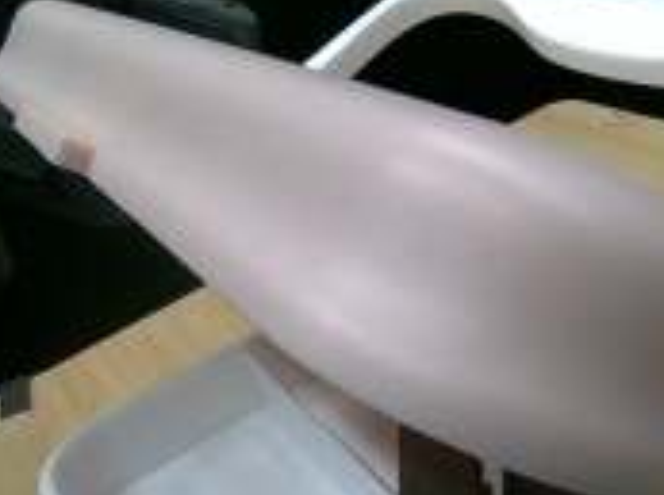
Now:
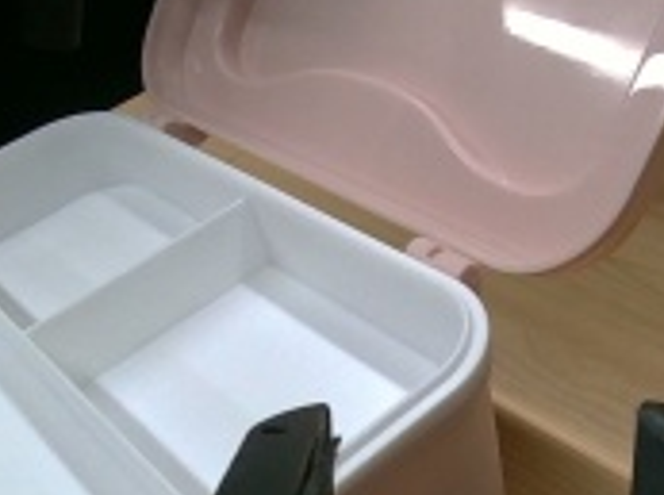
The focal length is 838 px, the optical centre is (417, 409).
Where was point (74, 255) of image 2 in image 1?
hidden
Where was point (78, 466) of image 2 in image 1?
out of view
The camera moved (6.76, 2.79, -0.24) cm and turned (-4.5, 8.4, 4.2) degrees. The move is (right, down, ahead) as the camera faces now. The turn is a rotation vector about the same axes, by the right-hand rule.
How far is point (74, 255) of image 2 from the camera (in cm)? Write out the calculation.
Match in image 1: hidden, so can't triangulate
Estimated depth ≈ 28.7 cm
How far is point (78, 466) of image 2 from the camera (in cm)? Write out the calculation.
Match in image 1: out of view, so can't triangulate
Estimated depth ≈ 21.4 cm
